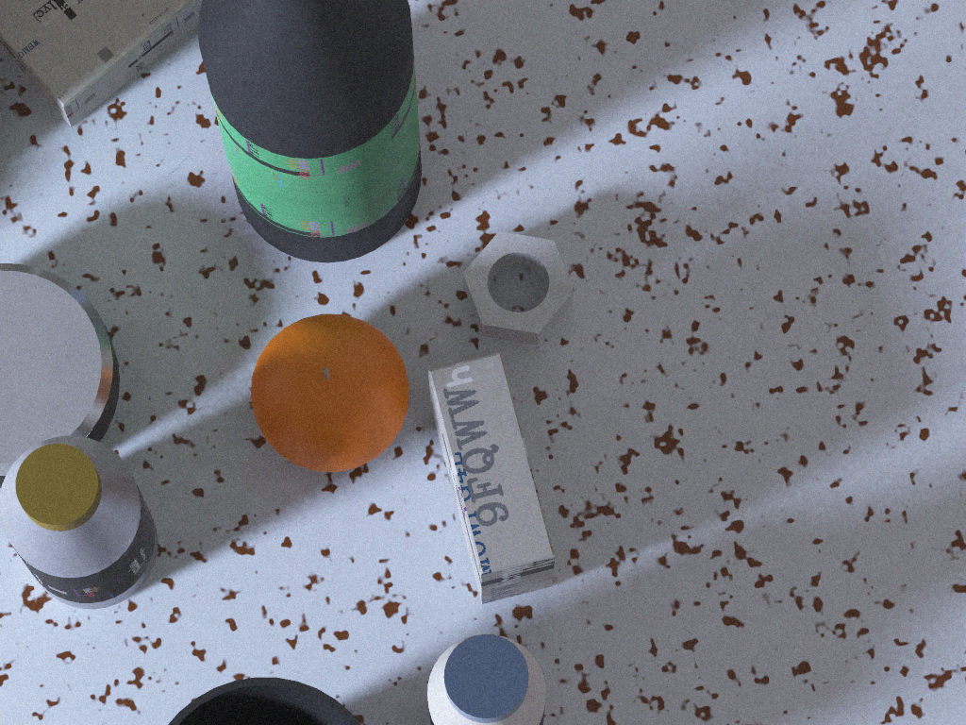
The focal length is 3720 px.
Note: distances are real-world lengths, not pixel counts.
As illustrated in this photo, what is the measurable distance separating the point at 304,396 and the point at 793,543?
204 millimetres

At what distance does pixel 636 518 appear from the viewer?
4.818 ft

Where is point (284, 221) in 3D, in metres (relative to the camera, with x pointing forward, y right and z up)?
(1.441, -0.077, 0.055)

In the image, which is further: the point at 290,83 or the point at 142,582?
the point at 142,582

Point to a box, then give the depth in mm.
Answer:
[491,478], 1402 mm

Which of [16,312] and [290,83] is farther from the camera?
[16,312]

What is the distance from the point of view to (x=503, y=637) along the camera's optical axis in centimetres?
135.8

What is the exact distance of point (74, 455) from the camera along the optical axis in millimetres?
1349

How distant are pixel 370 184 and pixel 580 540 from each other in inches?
6.77

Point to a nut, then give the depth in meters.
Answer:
(527,256), 1.476 meters

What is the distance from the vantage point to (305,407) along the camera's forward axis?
4.669 feet

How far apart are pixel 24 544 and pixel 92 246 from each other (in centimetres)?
16.6

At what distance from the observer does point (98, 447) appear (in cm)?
138.3

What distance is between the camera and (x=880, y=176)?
1.500 meters

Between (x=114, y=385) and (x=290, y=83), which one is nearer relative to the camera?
(x=290, y=83)

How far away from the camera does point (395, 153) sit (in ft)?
4.570

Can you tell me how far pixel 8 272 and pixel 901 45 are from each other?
37.2cm

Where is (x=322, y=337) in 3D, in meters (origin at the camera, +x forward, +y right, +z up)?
(1.430, -0.062, 0.010)

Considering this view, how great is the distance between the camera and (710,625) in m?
1.459
